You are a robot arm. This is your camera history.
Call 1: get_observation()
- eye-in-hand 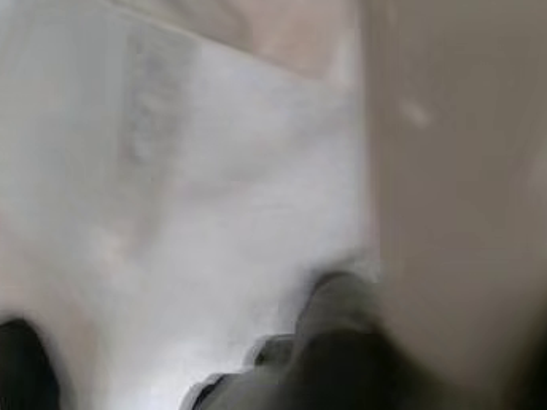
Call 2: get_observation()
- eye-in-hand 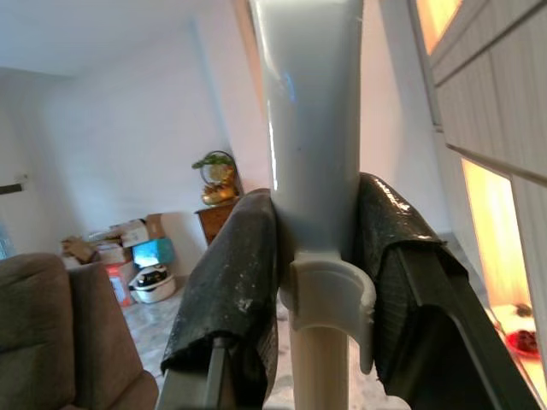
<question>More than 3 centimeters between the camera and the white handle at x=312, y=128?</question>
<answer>Yes.</answer>
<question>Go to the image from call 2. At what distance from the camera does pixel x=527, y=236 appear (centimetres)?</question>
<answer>96.8 centimeters.</answer>
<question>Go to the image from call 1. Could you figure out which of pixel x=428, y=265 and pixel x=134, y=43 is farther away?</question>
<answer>Pixel x=134, y=43.</answer>
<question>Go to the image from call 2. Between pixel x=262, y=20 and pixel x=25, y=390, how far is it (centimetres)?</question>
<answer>110.7 centimeters.</answer>
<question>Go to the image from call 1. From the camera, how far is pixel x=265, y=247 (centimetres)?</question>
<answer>63.9 centimeters.</answer>
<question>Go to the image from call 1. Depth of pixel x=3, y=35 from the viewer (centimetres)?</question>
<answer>68.6 centimeters.</answer>
